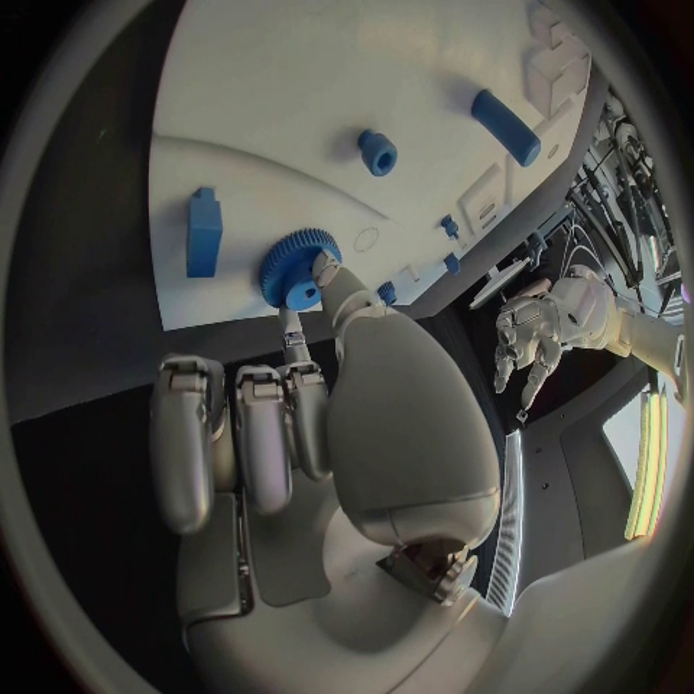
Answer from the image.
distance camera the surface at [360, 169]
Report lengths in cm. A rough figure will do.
8
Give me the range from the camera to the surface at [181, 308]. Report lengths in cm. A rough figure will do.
10
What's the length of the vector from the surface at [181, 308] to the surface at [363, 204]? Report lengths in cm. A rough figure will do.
13
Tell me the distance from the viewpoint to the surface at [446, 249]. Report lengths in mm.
235
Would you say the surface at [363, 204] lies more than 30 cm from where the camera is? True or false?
false
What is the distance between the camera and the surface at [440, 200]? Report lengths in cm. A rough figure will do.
14
